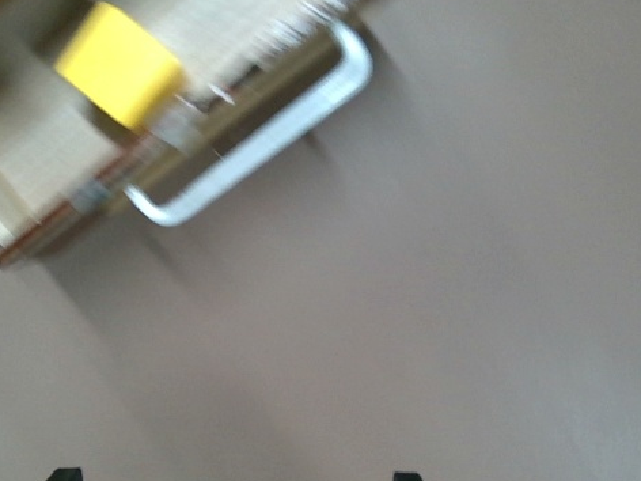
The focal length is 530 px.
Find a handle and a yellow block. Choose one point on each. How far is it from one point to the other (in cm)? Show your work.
Handle: pixel (348, 78), depth ~ 29.8 cm
Yellow block: pixel (128, 74), depth ~ 29.3 cm
Gap across the image ~ 12.4 cm
Depth gap = 29.8 - 29.3 = 0.5 cm
Distance = sqrt(gap across the image**2 + depth gap**2) = sqrt(12.4**2 + 0.5**2) = 12.4 cm
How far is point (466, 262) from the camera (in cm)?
47.6
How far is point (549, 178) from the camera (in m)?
0.47
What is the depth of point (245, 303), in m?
0.48
